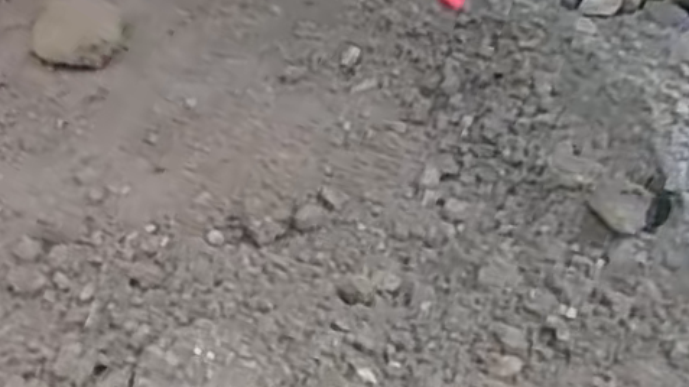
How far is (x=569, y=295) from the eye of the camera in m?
1.15

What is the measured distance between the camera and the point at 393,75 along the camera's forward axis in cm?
156.9

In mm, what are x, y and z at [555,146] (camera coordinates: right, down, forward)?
(293, -66, 1345)

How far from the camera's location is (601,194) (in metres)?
1.23

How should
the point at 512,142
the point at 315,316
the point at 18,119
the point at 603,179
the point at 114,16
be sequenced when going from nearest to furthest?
the point at 315,316 < the point at 603,179 < the point at 512,142 < the point at 18,119 < the point at 114,16

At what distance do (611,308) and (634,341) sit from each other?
1.89 inches

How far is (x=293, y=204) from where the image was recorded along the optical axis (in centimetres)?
134.4

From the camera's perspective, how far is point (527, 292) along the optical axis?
1.13 m

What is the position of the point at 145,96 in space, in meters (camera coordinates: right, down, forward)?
(-0.334, -0.163, 1.561)

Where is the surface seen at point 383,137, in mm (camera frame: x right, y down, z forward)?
(60, -86, 1474)

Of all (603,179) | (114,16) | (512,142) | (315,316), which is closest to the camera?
(315,316)

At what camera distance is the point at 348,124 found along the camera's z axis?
1.50 meters

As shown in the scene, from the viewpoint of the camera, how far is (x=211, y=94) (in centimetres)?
156.8

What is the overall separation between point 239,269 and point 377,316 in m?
0.19

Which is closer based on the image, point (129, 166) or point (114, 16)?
point (129, 166)

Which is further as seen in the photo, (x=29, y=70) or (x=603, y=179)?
(x=29, y=70)

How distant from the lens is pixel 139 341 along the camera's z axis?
3.482 ft

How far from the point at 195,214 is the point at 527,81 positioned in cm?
53.3

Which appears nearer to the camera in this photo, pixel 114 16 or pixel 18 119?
pixel 18 119

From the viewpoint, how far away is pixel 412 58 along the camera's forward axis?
157.9 centimetres

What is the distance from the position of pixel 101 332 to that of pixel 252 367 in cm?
25.1

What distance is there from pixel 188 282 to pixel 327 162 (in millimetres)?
365

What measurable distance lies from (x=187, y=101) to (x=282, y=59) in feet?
0.69
